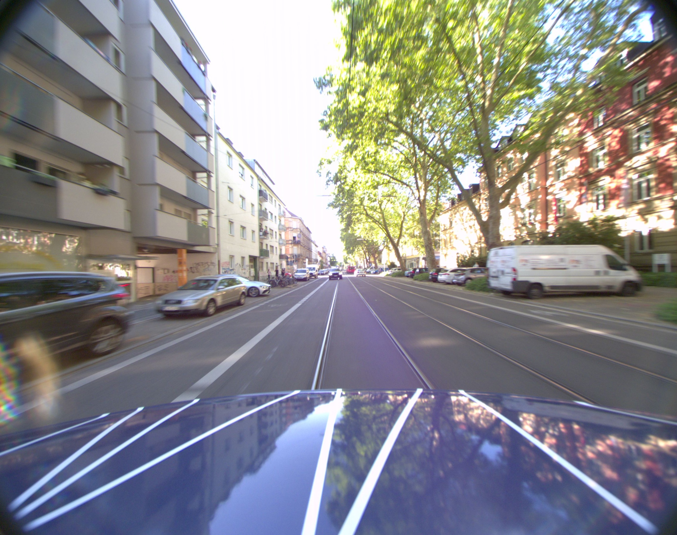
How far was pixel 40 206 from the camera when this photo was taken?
763 centimetres

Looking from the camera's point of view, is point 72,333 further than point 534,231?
No

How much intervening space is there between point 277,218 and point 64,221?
112 ft

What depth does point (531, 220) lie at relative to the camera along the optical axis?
84.3 ft

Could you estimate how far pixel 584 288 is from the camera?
10489 mm

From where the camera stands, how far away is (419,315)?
804cm

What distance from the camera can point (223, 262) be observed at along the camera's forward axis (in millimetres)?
21925

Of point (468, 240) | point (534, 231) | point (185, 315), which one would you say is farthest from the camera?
point (468, 240)

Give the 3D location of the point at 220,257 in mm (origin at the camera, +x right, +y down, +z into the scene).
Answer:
(-10787, -1158, 21464)

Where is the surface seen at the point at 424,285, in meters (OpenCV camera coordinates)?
(7.78, 1.39, 21.90)

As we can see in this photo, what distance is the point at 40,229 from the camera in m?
8.77

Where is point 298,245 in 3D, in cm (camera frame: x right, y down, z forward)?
(-1095, -655, 6293)

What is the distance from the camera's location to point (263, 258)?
33.9 metres

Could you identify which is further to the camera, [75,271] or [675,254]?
[675,254]

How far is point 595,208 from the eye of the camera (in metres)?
19.8

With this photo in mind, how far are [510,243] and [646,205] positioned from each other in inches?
501

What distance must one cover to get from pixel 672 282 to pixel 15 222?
1137 inches

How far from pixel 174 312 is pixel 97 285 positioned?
3.01 meters

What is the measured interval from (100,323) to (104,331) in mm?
201

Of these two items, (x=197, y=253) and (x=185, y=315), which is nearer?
(x=185, y=315)

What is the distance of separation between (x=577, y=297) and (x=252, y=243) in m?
28.9

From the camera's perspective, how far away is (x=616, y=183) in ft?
59.3

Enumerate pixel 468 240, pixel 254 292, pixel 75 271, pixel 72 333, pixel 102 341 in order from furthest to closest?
1. pixel 468 240
2. pixel 254 292
3. pixel 75 271
4. pixel 102 341
5. pixel 72 333
